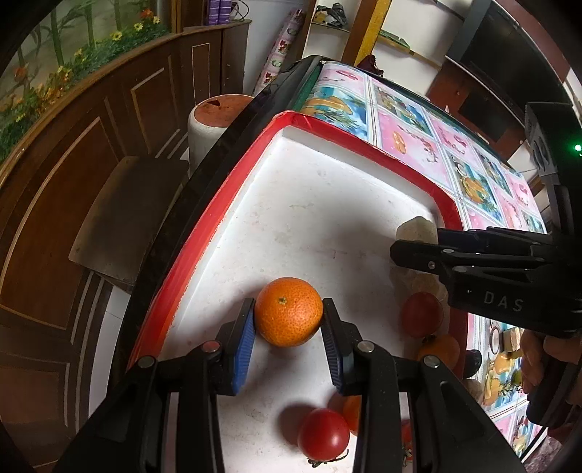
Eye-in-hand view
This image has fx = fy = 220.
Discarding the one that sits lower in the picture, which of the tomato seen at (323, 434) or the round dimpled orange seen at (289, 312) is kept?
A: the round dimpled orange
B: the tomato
A
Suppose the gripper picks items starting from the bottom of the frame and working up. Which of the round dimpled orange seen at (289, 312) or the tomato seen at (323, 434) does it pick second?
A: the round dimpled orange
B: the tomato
A
